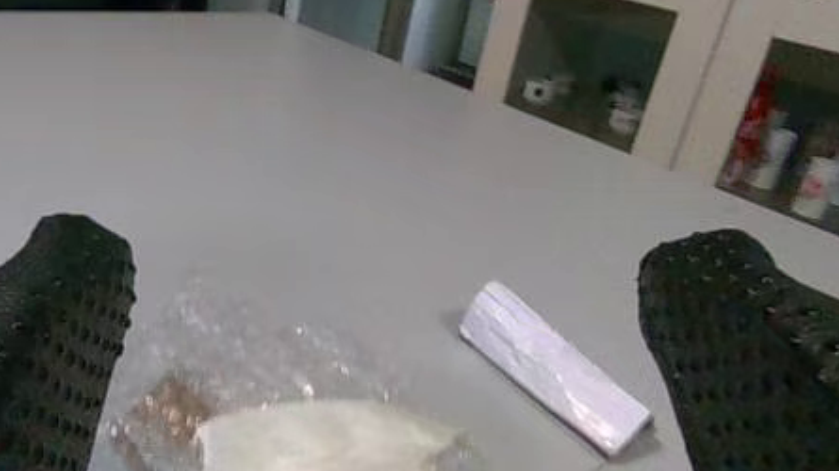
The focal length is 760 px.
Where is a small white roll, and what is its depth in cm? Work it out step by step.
Position in the image: (555, 366)
Edges: (472, 301), (631, 439)
Apparent size = √((631 - 472)² + (439 - 301)²) = 211 px
Actual size ≈ 9.5 cm
Distance from the camera = focal length × actual size / apparent size = 760 × 9.5 / 211 = 34.2 cm
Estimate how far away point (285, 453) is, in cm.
22.1
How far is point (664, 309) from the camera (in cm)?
9.8
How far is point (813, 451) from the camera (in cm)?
6.9
